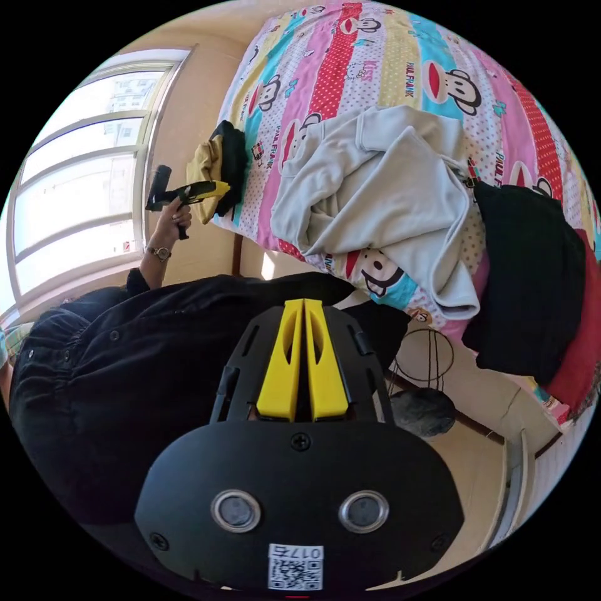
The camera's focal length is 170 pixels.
is the spot at pixel (258, 328) closer than 0.21 m to the camera
a. No b. Yes
b
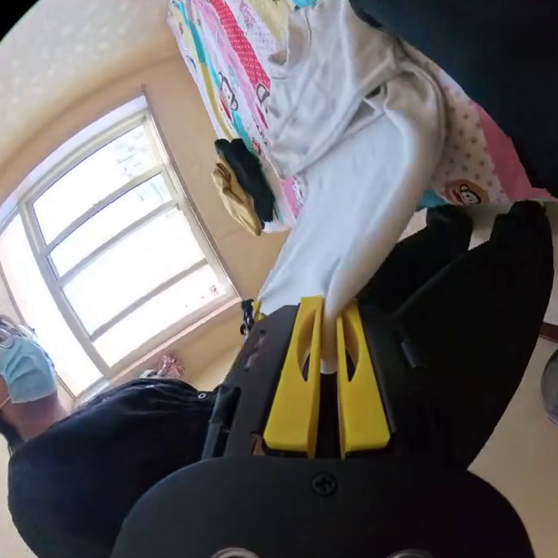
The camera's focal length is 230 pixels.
is the spot at pixel (299, 401) closer than 0.03 m to the camera
a. No b. Yes
a
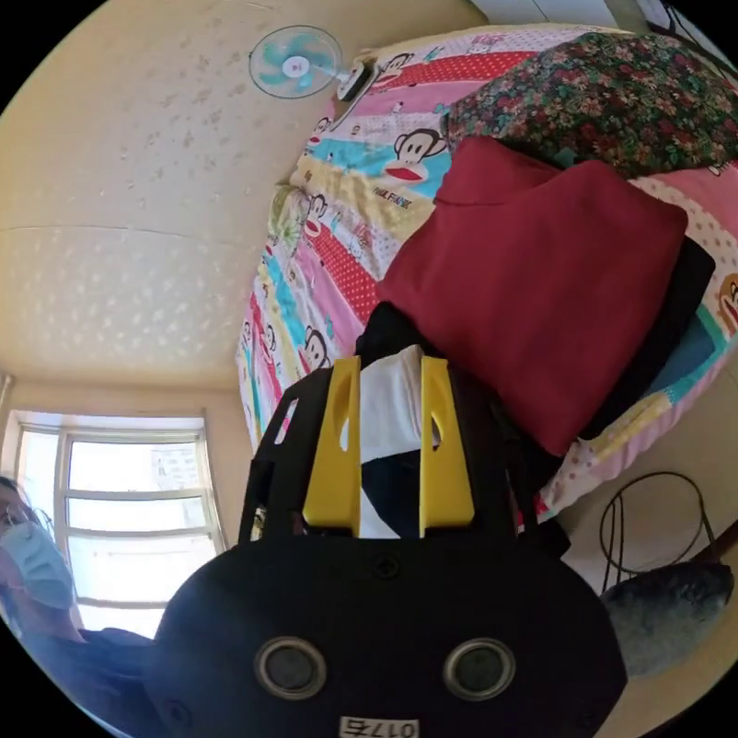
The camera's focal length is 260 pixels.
is the spot at pixel (224, 233) closer than 0.8 m to the camera
a. No b. Yes
a
